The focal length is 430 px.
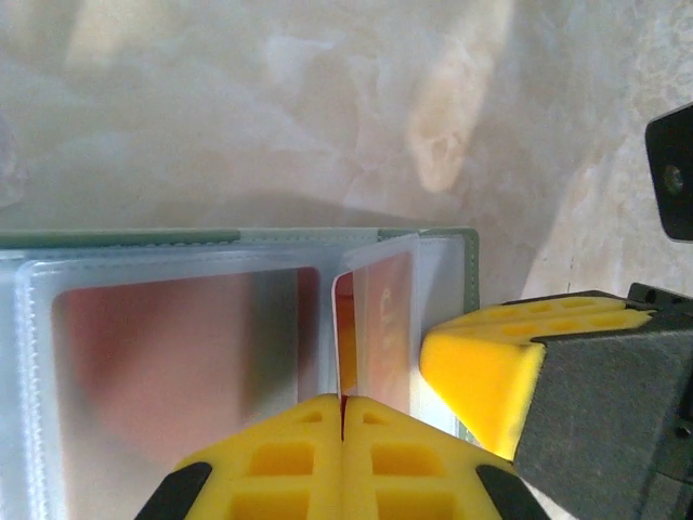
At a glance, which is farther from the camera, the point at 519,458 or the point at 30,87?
the point at 519,458

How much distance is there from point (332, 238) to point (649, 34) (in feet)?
0.980

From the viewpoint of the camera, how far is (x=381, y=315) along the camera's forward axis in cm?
12.9

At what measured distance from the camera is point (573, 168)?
219 millimetres

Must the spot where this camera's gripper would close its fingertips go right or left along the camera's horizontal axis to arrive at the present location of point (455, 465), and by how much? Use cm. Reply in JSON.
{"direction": "right", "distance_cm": 1.7}

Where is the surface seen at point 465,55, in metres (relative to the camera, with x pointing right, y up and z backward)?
(0.046, 0.076, -0.155)

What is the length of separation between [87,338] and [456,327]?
0.337 feet

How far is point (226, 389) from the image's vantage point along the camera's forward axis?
101mm

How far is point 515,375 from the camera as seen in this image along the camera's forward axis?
110mm

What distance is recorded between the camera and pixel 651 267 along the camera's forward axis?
321mm

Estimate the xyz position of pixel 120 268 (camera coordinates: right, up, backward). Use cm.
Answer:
(-4.4, -0.1, -8.5)

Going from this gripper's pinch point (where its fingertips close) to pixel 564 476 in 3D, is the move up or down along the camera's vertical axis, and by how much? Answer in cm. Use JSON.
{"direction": "down", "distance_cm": 2.1}

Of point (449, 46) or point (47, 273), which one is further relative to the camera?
point (449, 46)

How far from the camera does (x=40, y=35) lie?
0.076 metres

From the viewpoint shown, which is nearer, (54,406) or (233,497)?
(233,497)

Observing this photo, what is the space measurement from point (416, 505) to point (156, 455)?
60mm

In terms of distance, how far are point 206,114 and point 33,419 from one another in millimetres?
70

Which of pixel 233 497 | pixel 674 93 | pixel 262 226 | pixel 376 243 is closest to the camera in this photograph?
pixel 233 497

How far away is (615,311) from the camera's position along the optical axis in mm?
127

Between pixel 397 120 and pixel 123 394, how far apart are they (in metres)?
0.107

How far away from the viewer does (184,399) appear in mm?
95

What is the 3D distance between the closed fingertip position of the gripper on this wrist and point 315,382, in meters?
0.027

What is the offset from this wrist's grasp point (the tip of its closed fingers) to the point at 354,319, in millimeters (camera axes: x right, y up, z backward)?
(3, 19, -25)

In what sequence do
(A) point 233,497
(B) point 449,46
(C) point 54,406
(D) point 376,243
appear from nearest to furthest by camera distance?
1. (A) point 233,497
2. (C) point 54,406
3. (D) point 376,243
4. (B) point 449,46

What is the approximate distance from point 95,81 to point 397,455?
89mm

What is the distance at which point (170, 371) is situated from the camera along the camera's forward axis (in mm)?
92

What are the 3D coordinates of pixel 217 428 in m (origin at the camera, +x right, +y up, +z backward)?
(-0.029, -0.039, -0.100)
